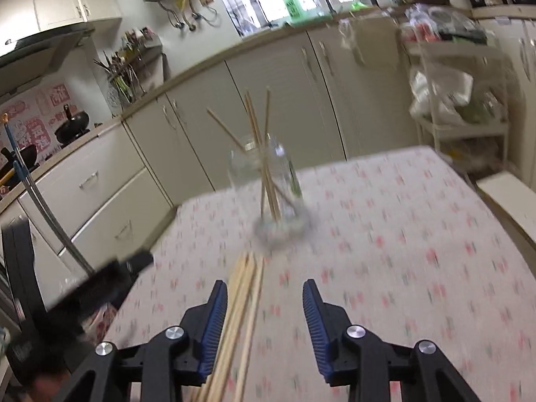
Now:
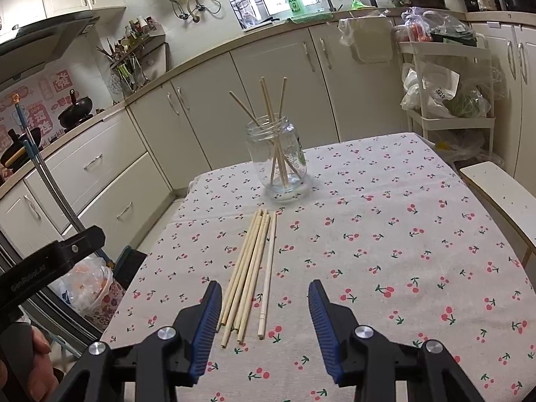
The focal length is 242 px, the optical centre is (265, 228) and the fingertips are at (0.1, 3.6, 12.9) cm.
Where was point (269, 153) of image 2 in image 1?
[256, 183]
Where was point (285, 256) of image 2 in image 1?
[271, 322]
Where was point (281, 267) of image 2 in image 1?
[264, 338]
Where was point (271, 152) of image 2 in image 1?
[258, 181]
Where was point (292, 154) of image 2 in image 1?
[284, 182]
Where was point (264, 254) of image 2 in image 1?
[244, 320]
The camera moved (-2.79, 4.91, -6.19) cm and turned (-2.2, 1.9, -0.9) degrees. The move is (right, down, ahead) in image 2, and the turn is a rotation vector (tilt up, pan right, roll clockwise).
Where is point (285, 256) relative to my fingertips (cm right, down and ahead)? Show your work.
Match in image 1: (271, 322)
Lens distortion: too large to triangulate
Depth: about 28.5 cm
Right of the camera = (x - centre x) * depth / focal length = (285 - 265) * 28.5 / 242 = 2.4 cm
Down from the camera = (y - centre y) * depth / focal length = (256 - 228) * 28.5 / 242 = 3.3 cm
Offset = (right, down, depth) - fingertips = (2.4, 3.3, 28.5) - (0.1, 3.6, 12.9) = (2.3, -0.3, 15.6) cm
Between the fingers? no
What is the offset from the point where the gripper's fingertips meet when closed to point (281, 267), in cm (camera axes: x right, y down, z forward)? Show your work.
Match in image 1: (264, 338)
Lens distortion: too large to triangulate
Depth: about 27.2 cm
Right of the camera = (x - centre x) * depth / focal length = (281 - 265) * 27.2 / 242 = 1.8 cm
Down from the camera = (y - centre y) * depth / focal length = (267 - 228) * 27.2 / 242 = 4.4 cm
Offset = (right, down, depth) - fingertips = (1.8, 4.4, 27.2) - (0.1, 3.6, 12.9) = (1.7, 0.8, 14.3) cm
Between the fingers? no
